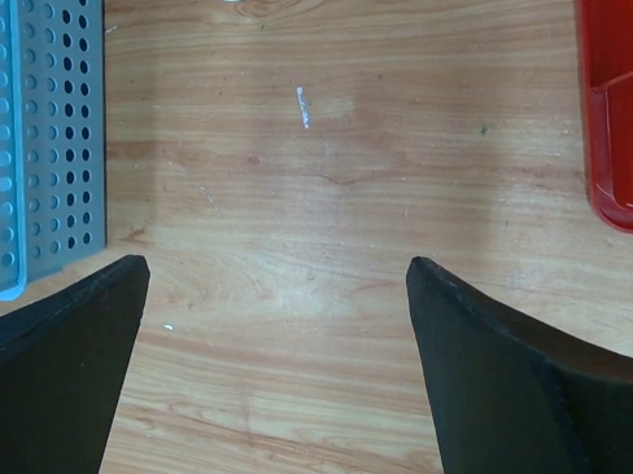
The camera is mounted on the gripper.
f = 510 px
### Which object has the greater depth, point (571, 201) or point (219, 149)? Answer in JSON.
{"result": "point (219, 149)"}

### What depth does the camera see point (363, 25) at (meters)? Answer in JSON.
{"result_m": 0.290}

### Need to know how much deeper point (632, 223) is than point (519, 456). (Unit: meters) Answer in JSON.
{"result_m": 0.183}

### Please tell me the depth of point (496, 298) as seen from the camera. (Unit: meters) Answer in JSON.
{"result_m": 0.295}

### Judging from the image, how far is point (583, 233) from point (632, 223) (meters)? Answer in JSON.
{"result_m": 0.023}

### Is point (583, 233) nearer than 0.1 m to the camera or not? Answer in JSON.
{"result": false}

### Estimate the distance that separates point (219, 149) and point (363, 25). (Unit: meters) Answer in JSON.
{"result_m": 0.122}

